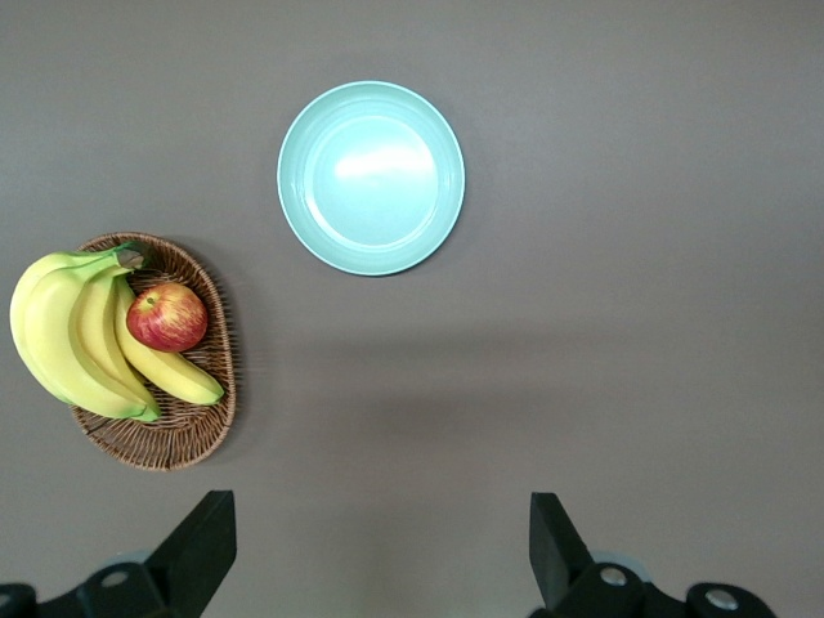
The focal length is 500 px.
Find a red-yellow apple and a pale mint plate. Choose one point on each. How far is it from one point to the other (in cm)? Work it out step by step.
Red-yellow apple: pixel (168, 318), depth ~ 51.7 cm
Pale mint plate: pixel (370, 164), depth ~ 53.8 cm
Offset across the image ~ 26.7 cm
Depth offset = 53.8 - 51.7 = 2.1 cm
Total distance = sqrt(offset across the image**2 + depth offset**2) = sqrt(26.7**2 + 2.1**2) = 26.8 cm
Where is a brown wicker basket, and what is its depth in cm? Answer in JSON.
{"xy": [187, 434], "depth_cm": 60.0}
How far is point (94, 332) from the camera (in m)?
0.517
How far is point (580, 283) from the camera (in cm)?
55.0
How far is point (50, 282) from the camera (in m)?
0.480
